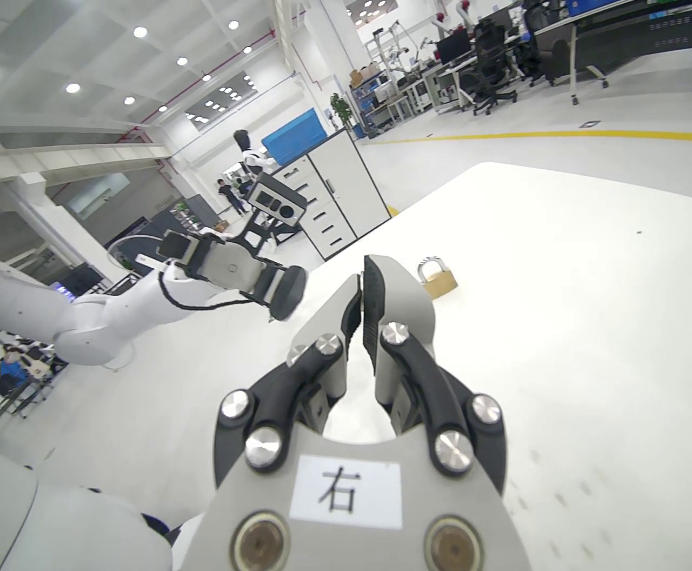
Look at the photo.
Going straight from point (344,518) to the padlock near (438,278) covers 0.3 metres.
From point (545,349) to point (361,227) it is 2.1 metres.
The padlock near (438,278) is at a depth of 0.4 metres.
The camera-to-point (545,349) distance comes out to 0.2 metres.
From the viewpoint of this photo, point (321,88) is 5.8 metres away.
